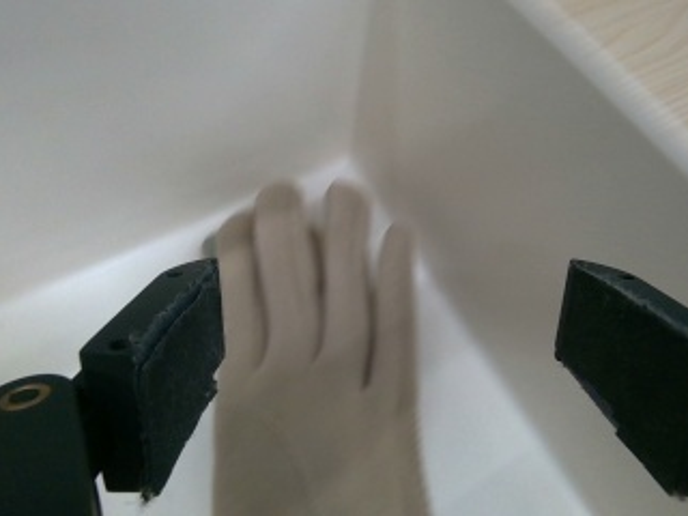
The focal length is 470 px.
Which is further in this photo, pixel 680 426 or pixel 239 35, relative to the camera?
pixel 239 35

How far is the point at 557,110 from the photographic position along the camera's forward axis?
0.503ft

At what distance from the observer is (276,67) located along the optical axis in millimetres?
203

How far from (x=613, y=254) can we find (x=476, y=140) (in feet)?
0.222

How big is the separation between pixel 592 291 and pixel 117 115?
7.11 inches

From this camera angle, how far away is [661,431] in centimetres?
7.1

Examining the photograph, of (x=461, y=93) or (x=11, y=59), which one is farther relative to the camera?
(x=461, y=93)

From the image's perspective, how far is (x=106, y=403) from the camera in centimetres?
6.5

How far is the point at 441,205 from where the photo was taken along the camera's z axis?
0.219m

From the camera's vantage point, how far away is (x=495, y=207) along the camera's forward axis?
0.192 m

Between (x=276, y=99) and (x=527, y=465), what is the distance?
202mm

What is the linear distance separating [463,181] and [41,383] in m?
0.173

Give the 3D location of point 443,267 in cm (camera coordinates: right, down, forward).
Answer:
(5.0, 0.5, 23.2)

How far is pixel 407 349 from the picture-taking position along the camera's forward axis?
22.0 cm

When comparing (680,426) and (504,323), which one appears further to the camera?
(504,323)

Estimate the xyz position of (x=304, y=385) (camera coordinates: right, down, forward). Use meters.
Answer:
(-0.018, 0.058, 0.212)

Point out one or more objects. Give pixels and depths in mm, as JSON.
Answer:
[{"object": "wooden hand model", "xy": [310, 355], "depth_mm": 217}]

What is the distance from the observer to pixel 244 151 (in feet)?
0.750
